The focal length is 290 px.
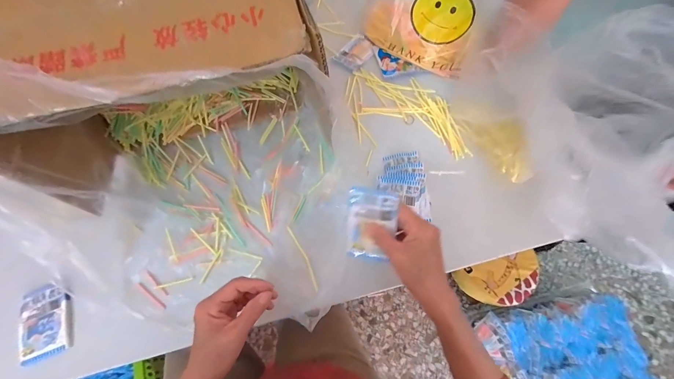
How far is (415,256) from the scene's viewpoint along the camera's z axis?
1.105 feet

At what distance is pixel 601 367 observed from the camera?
0.85 metres

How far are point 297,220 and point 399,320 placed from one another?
2.441 ft

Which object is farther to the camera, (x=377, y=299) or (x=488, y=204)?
(x=377, y=299)

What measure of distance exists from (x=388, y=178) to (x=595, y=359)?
910 mm

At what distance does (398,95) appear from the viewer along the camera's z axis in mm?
593

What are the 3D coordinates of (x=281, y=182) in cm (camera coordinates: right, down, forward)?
(-9.9, -1.2, 52.6)

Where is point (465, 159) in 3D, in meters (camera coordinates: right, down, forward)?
(0.233, -0.054, 0.532)

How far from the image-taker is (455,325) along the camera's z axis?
1.047 ft

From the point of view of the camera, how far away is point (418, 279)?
0.33m

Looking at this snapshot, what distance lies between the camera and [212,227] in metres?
0.50

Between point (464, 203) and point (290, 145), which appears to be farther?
point (464, 203)

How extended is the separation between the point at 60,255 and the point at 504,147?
0.71 m

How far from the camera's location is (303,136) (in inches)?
22.12

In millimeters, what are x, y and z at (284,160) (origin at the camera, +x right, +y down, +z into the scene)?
(-97, -53, 543)

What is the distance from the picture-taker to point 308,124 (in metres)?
0.57

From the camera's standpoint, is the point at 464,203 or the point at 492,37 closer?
the point at 492,37

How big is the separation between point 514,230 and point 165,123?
71.0 cm

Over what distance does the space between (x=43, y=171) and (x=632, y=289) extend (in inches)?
65.92

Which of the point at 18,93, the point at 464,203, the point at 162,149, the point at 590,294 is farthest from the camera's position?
the point at 590,294

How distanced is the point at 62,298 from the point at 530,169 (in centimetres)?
76.9

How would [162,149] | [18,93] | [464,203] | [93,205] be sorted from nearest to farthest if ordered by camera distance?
1. [18,93]
2. [93,205]
3. [162,149]
4. [464,203]

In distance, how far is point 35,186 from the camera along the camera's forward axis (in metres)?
0.38
